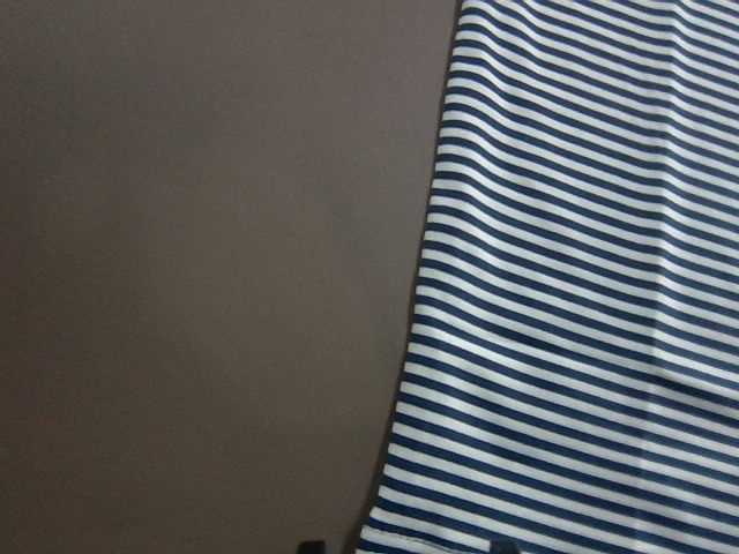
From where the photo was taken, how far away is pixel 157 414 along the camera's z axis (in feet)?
0.530

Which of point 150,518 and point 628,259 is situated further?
point 628,259

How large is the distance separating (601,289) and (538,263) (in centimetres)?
2.4

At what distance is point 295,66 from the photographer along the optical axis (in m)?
0.189

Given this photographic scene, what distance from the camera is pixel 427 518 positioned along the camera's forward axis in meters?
0.163

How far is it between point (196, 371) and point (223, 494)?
37 mm

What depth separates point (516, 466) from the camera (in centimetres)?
17.1

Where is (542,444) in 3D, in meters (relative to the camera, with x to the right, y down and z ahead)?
(0.056, 0.053, 0.173)

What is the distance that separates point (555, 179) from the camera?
0.194 meters

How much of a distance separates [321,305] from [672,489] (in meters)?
0.130

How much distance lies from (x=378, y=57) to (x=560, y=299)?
107mm

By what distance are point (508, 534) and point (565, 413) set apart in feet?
0.139

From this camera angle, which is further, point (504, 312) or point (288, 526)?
point (504, 312)

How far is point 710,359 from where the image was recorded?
0.614 feet

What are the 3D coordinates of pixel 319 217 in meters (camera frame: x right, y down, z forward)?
(-0.017, -0.021, 0.180)

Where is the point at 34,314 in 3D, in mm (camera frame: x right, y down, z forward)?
(-102, 10, 163)

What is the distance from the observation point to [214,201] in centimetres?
17.7

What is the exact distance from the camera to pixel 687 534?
0.567ft

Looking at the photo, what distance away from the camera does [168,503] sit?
0.514 ft

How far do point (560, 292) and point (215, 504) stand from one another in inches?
5.13

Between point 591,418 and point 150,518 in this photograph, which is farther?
point 591,418
